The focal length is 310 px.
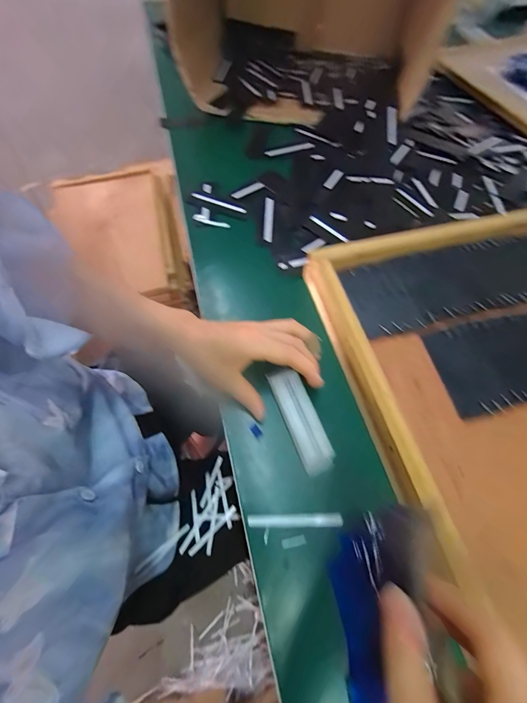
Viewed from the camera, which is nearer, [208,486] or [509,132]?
[208,486]

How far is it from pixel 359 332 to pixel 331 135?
0.406 metres

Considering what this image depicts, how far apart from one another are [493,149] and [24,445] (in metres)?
0.745

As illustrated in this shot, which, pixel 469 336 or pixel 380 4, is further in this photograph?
pixel 380 4

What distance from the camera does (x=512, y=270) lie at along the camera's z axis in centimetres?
35.1

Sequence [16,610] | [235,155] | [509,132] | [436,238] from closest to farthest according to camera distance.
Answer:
1. [16,610]
2. [436,238]
3. [235,155]
4. [509,132]

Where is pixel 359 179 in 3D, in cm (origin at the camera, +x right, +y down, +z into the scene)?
(14.4, -26.0, 46.7)

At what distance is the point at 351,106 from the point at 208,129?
0.250 meters

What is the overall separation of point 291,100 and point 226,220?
31.6 cm

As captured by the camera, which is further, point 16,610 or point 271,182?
point 271,182

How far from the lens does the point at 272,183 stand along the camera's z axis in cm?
46.5

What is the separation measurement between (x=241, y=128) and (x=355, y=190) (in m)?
0.240

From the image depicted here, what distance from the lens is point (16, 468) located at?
8.35 inches

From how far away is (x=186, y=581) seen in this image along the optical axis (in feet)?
1.475

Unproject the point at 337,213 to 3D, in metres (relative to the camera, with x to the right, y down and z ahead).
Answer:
(0.101, -0.190, 0.425)

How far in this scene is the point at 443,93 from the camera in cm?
61.8

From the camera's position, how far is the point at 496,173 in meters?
0.493

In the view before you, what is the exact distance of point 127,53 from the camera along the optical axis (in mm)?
1060

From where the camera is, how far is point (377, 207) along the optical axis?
436 millimetres

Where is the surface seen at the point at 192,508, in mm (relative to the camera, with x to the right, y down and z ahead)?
(-94, 208, 409)

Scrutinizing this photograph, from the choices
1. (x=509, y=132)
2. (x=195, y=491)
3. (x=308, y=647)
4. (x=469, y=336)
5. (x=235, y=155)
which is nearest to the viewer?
(x=308, y=647)

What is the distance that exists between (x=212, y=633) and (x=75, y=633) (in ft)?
2.606

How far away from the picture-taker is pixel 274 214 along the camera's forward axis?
0.431m
